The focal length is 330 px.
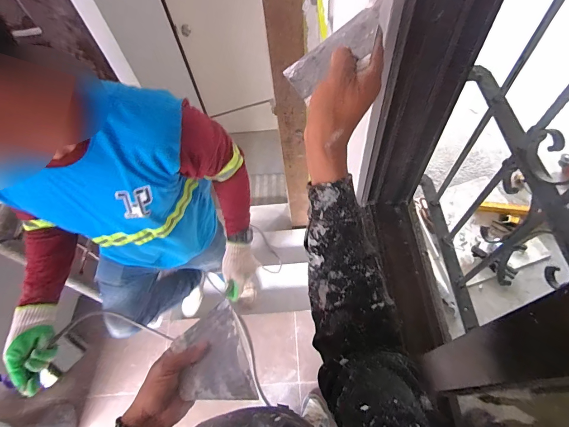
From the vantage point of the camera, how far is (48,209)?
2.387 ft

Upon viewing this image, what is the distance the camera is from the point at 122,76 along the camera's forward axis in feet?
4.443

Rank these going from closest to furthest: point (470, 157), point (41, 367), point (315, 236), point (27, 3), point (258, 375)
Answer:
point (315, 236)
point (41, 367)
point (27, 3)
point (258, 375)
point (470, 157)

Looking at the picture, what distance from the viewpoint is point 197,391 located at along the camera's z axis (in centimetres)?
46.6

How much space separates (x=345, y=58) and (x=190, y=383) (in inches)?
18.26

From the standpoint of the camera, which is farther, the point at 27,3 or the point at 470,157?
the point at 470,157

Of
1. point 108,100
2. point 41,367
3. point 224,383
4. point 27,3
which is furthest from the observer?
point 27,3

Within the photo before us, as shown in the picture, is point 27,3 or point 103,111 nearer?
point 103,111

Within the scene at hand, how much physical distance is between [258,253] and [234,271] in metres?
1.446

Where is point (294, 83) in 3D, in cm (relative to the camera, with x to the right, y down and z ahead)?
(1.2, -16.7, 41.9)

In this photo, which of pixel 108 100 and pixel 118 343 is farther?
pixel 118 343

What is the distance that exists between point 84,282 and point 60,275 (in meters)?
0.417

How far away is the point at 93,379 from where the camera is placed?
1581 millimetres

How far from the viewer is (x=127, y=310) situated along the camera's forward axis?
111.7 centimetres

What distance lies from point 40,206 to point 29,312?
0.893 feet

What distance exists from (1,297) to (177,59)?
2.011 m

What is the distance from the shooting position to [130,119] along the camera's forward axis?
23.17 inches

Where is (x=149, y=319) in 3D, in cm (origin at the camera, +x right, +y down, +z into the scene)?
(-50.2, 39.3, 122.1)

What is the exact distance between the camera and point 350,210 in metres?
0.341

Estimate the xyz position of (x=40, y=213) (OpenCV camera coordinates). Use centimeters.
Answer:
(-54.9, -0.1, 73.7)

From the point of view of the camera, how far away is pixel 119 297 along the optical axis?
43.72 inches

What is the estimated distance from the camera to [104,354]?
5.289 feet

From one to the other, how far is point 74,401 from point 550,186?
2.006 m
